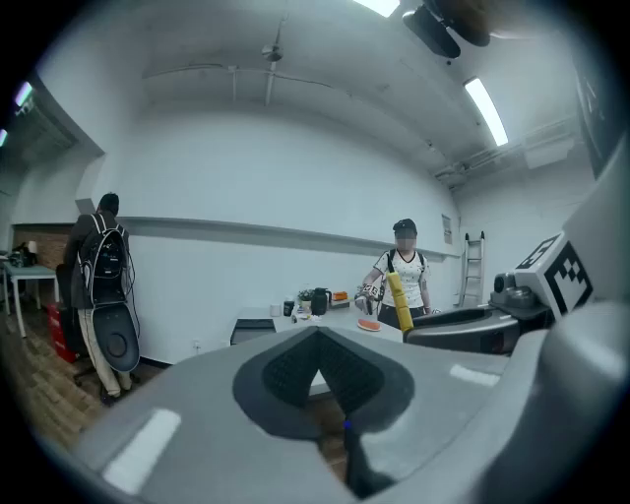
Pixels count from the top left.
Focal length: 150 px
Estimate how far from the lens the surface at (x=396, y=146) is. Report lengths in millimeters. 1720
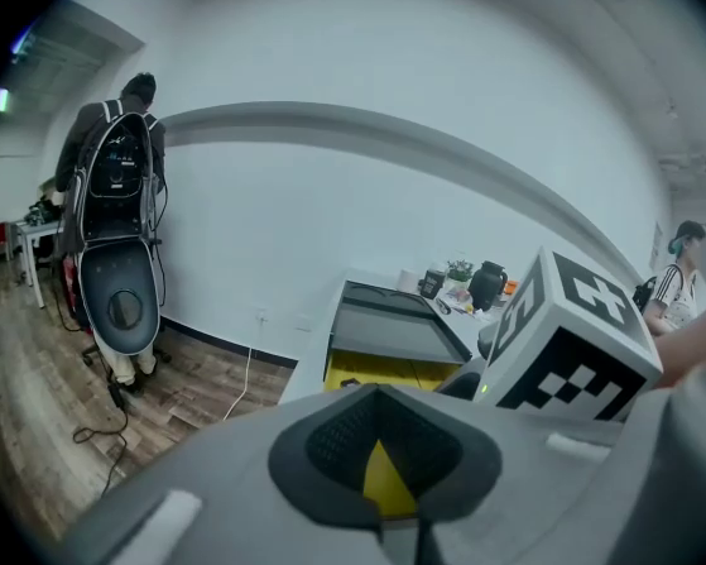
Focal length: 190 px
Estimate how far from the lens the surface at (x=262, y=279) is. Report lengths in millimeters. 1069
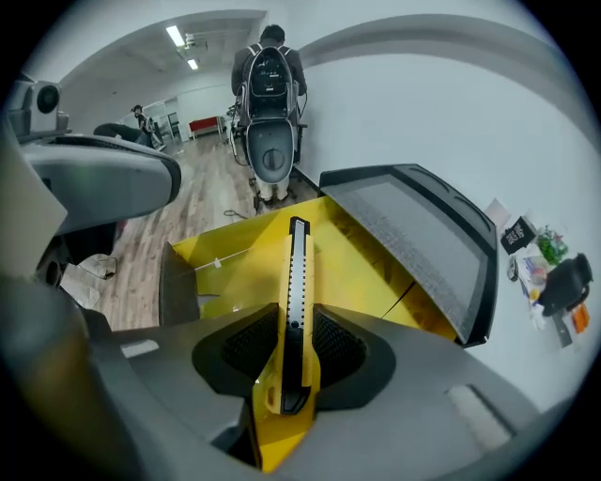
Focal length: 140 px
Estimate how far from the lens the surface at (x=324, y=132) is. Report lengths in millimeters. 1172
